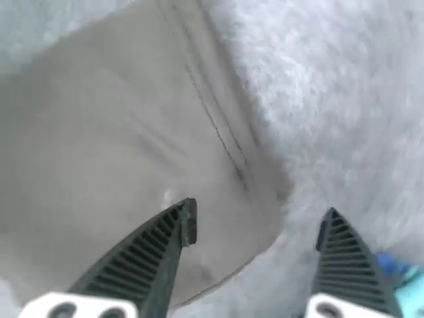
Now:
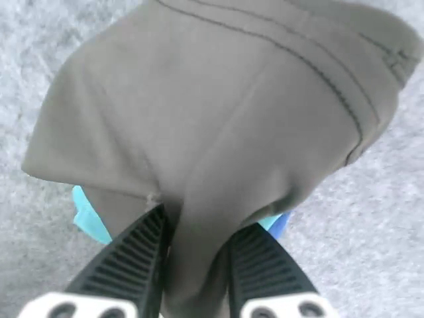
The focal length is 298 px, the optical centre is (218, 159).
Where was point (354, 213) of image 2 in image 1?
out of view
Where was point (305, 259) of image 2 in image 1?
out of view
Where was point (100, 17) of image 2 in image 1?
[303, 232]
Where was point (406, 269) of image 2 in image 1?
out of view
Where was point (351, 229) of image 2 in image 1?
out of view
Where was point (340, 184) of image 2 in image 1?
out of view
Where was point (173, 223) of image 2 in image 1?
moved
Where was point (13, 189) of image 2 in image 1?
out of view
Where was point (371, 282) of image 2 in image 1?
out of view
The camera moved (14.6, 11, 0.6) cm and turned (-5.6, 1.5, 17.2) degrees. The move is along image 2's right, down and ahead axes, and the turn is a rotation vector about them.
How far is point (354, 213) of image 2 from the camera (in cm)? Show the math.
In image 1: out of view, so can't triangulate
Depth ≈ 29.9 cm
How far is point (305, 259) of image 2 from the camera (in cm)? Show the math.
In image 1: out of view, so can't triangulate
Depth ≈ 30.2 cm
